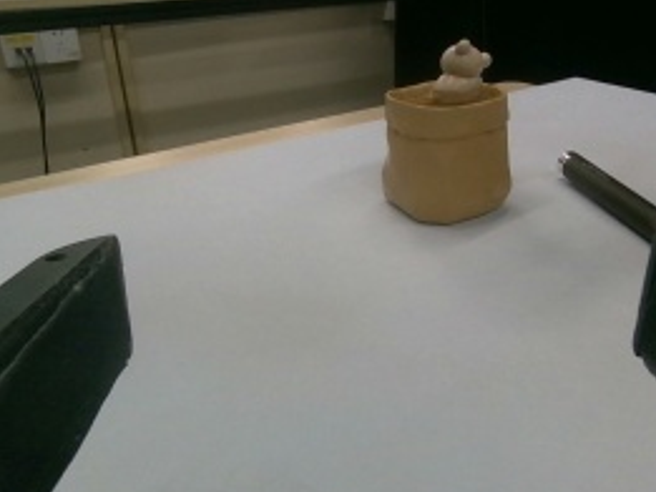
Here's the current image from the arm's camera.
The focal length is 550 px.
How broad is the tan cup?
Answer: Roughly 2.9 inches.
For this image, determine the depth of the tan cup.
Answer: About 12.9 inches.
